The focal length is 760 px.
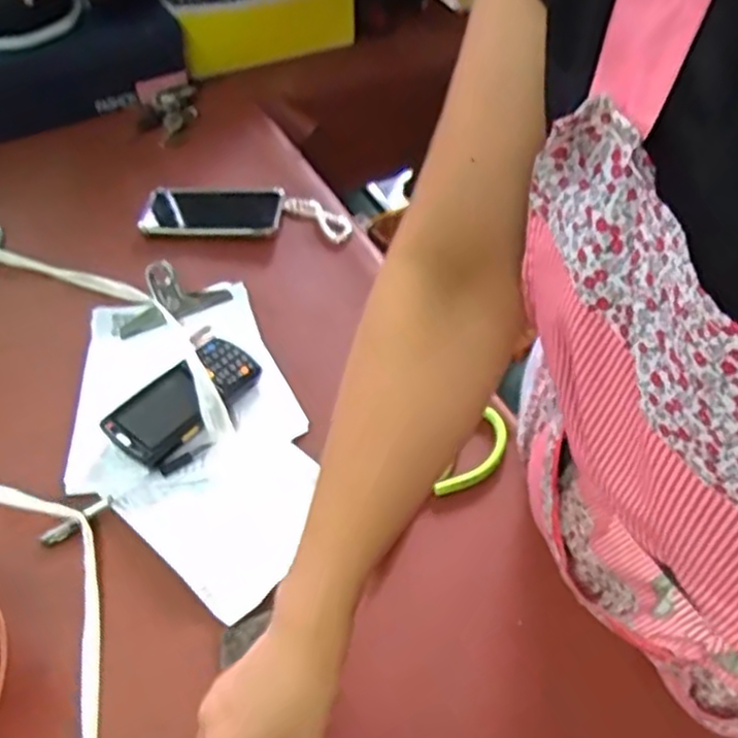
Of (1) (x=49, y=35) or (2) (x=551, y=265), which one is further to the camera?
(1) (x=49, y=35)

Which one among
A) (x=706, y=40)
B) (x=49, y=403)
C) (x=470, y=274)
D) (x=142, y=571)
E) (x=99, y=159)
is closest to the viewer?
(x=706, y=40)

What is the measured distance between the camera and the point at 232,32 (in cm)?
113.9

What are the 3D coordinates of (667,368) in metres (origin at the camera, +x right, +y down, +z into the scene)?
(0.090, 0.000, 0.227)

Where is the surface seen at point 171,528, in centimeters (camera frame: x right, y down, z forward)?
(-16.5, 13.3, 63.0)

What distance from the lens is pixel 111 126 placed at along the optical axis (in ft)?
3.478

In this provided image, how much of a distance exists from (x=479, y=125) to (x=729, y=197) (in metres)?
0.136

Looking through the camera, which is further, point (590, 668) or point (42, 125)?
point (42, 125)

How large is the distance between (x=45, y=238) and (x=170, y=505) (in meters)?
0.551

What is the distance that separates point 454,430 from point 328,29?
1035 mm

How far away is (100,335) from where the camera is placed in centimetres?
76.7

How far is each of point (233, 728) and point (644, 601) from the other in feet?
0.790

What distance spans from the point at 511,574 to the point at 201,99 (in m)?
0.803

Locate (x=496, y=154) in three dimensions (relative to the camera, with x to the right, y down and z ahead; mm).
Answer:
(54, -92, 323)

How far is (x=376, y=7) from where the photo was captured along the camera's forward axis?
50.92 inches

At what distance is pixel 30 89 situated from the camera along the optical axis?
1015mm

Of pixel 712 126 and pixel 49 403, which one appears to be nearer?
pixel 712 126

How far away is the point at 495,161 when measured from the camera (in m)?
0.325

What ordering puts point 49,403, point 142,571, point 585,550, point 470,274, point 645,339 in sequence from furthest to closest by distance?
point 49,403
point 142,571
point 585,550
point 470,274
point 645,339

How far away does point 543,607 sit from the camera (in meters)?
0.628

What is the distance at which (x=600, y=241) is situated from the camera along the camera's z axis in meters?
0.252

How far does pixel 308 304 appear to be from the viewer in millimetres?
834

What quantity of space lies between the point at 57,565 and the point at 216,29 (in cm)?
83.9
